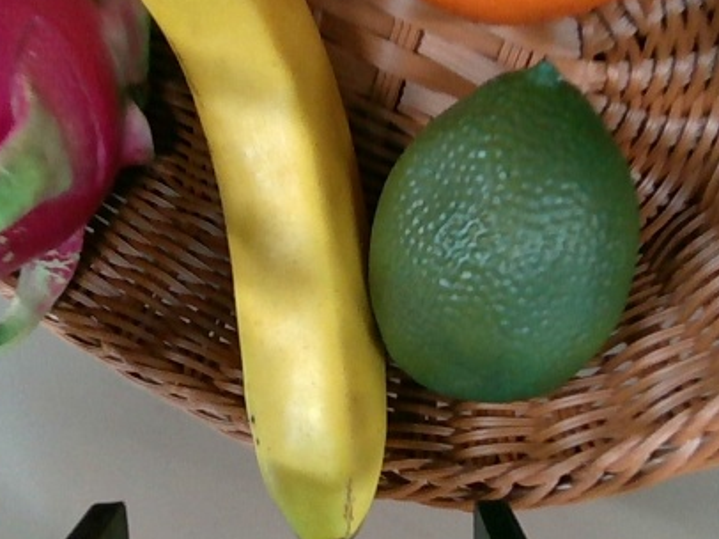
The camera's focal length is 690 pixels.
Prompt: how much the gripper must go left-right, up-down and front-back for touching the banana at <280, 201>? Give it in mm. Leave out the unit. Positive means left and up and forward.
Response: (6, 76, 23)

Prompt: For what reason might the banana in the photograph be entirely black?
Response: The banana is not black; it is predominantly yellow.

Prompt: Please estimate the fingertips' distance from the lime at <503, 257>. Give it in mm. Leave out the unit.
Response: 79

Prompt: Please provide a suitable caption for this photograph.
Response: An assortment of colourful fruit is arranged in a woven basket.

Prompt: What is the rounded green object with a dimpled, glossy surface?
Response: A lime, possibly artificial

